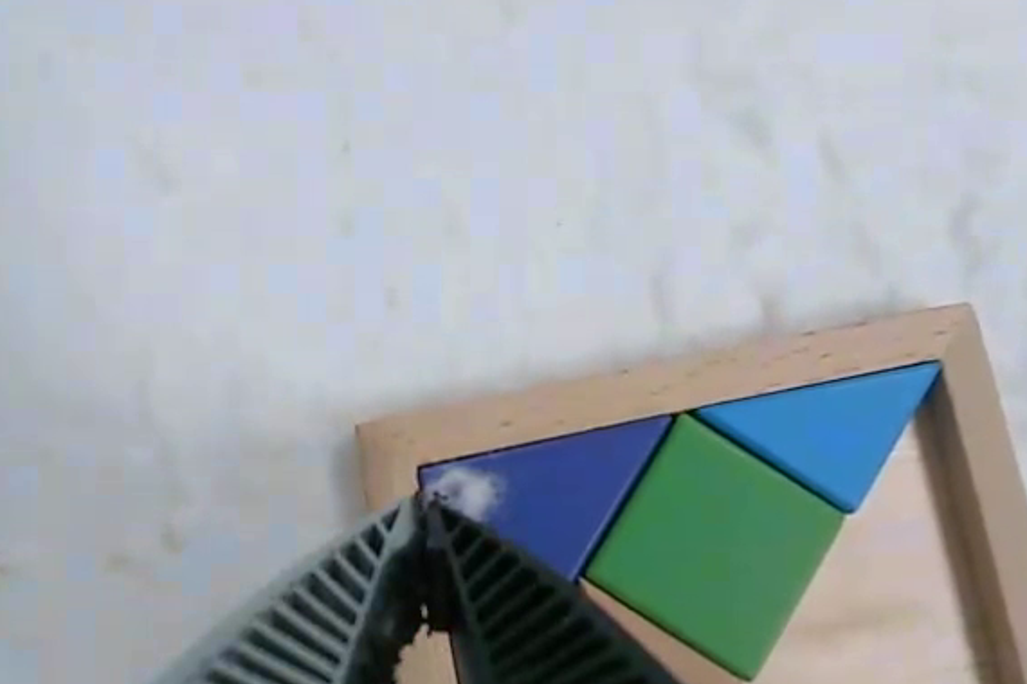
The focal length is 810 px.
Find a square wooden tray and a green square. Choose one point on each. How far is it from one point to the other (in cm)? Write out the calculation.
Square wooden tray: pixel (651, 391), depth ≈ 15.6 cm
Green square: pixel (716, 542), depth ≈ 14.8 cm
Offset in the image plane ≈ 2.9 cm
Depth offset = 15.6 - 14.8 = 0.8 cm
Distance = √(offset in the image plane² + depth offset²) = √(2.9² + 0.8²) = 3.0 cm
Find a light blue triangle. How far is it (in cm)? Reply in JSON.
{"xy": [820, 427], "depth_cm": 15.4}
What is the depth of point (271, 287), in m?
0.160
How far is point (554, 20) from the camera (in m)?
0.170
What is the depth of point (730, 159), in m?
0.167
